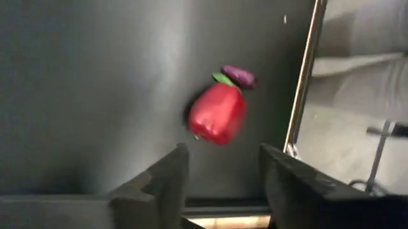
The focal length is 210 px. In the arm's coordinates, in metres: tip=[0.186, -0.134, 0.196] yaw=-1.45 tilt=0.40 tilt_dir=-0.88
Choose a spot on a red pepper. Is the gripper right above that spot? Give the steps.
Red pepper: pixel (218, 114)
Going straight down, the gripper lands at: (165, 112)
Offset right in the picture ≈ 0.056 m
Offset up in the picture ≈ 0.002 m
Picture right, in the arm's axes = (cos(yaw), sin(yaw)) = (cos(-1.45), sin(-1.45)) = (0.121, -0.993)
Picture up, in the arm's axes = (-sin(yaw), cos(yaw)) = (0.993, 0.121)
Move = offset right · picture right + offset up · picture up = 0.056 · (0.121, -0.993) + 0.002 · (0.993, 0.121) = (0.009, -0.055) m
Target = tip + move = (0.186, -0.134) + (0.009, -0.055) = (0.195, -0.189) m
Length of the move = √(0.009² + (-0.055)²) = 0.056 m
Lined up (within 0.02 m)? 0.056 ≥ 0.02, so no
